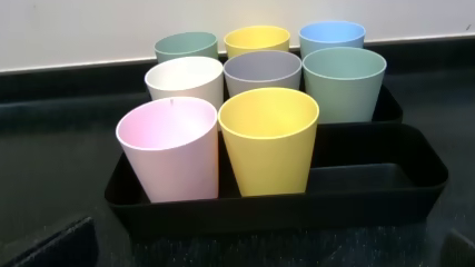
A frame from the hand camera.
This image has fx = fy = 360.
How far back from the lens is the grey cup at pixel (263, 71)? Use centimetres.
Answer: From where the picture was taken, the grey cup at pixel (263, 71) is about 38.6 cm away.
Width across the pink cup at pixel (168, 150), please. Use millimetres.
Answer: The estimated width of the pink cup at pixel (168, 150) is 69 mm.
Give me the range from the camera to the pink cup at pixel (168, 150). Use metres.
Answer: Relative to the camera, the pink cup at pixel (168, 150) sits at a depth of 0.251 m.
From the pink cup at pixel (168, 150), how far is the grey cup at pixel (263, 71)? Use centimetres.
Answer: The straight-line distance between the pink cup at pixel (168, 150) and the grey cup at pixel (263, 71) is 17.2 cm.
